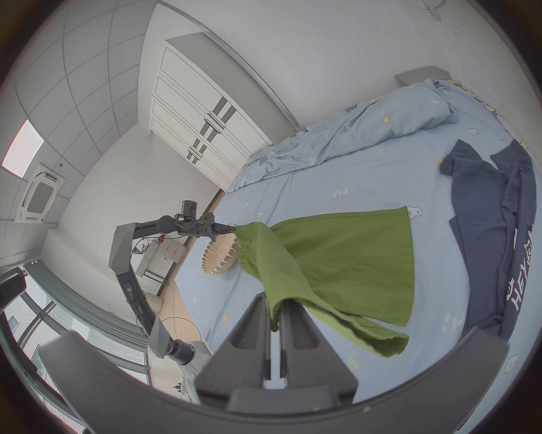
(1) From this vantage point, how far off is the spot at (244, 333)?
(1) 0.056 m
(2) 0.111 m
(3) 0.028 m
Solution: 1
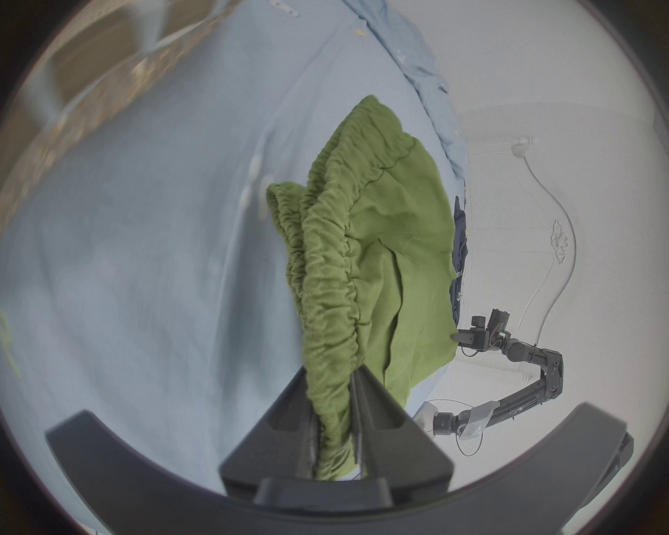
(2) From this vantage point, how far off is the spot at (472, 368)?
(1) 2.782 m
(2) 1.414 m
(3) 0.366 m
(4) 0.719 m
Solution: 4
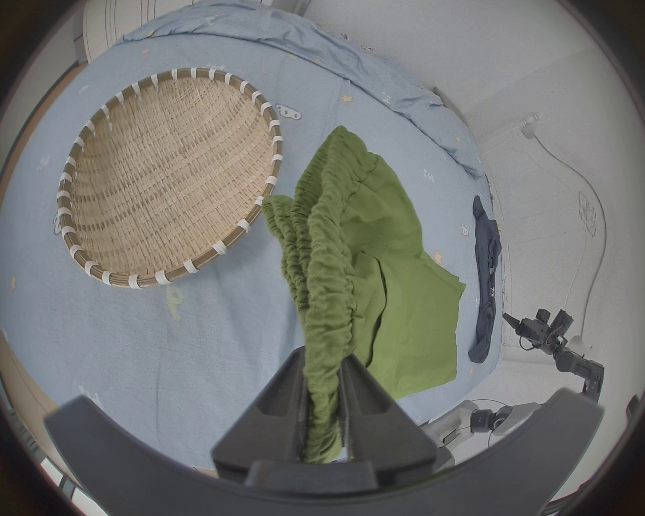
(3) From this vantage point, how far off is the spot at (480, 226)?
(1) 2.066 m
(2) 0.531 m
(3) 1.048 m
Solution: 2
